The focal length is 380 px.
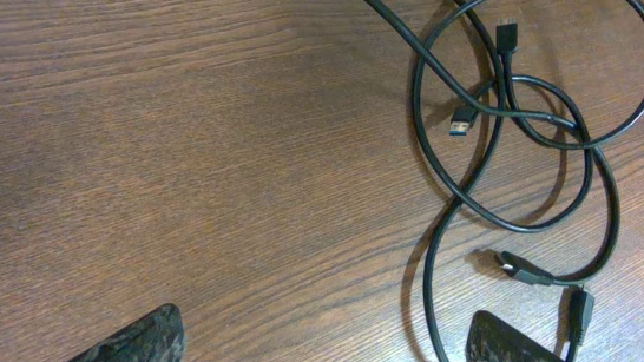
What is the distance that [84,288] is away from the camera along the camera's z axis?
0.191m

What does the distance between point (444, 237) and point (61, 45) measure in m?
0.256

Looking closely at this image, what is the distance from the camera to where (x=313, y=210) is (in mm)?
235

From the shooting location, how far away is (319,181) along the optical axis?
240 millimetres

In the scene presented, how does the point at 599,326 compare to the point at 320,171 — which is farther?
the point at 599,326

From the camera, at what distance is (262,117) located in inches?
9.38

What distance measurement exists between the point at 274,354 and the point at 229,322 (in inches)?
1.22

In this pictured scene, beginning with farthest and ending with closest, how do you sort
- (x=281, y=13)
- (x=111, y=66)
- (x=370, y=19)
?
1. (x=370, y=19)
2. (x=281, y=13)
3. (x=111, y=66)

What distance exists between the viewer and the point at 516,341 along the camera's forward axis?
7.4cm

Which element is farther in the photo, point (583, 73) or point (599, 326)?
point (583, 73)

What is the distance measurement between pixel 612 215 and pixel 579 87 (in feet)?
0.377

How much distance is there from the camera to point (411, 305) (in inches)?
9.50

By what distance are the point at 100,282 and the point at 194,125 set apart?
96 millimetres

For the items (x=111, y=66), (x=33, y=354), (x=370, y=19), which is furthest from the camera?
(x=370, y=19)

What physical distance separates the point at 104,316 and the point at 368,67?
21.8cm

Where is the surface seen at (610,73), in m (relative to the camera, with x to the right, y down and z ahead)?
(0.271, -0.101, 0.352)

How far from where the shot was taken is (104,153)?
207 millimetres

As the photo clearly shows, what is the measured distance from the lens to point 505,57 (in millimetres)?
296

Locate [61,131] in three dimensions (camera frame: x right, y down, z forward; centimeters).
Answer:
(-13.6, -2.6, 20.3)

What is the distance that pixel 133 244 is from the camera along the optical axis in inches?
7.94

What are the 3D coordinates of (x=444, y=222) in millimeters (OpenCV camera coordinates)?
(83, 28, 256)

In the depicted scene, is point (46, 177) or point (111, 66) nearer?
point (46, 177)

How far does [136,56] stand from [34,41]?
0.160 ft
